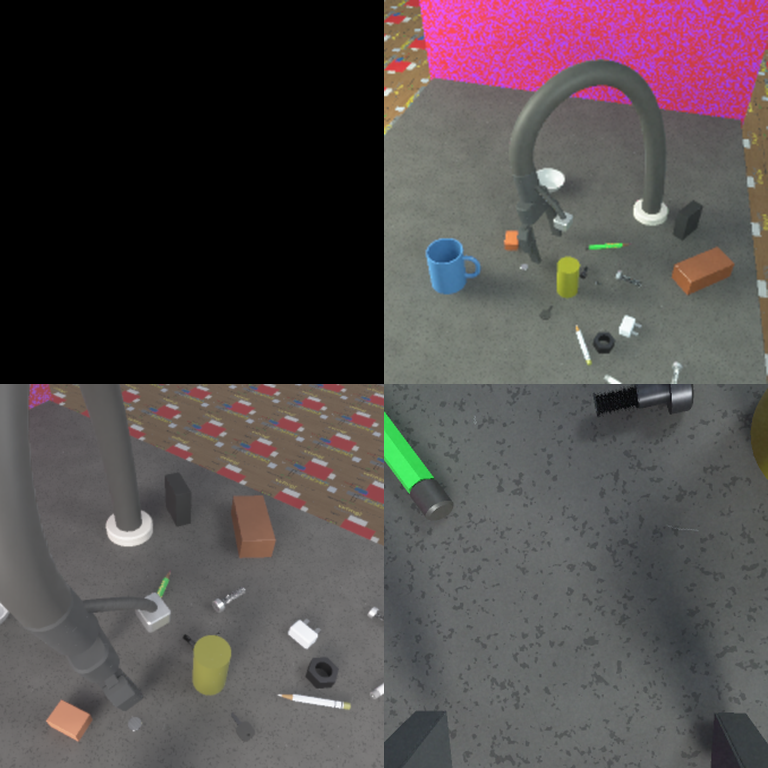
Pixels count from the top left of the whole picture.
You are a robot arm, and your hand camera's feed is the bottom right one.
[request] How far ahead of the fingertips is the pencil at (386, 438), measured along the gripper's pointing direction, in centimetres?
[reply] Approximately 2.8 cm.
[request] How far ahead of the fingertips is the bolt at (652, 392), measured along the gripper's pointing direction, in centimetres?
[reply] Approximately 2.1 cm.
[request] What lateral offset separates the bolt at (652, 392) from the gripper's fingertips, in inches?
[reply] Right: 0.9 in.
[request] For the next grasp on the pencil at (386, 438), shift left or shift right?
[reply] Left.
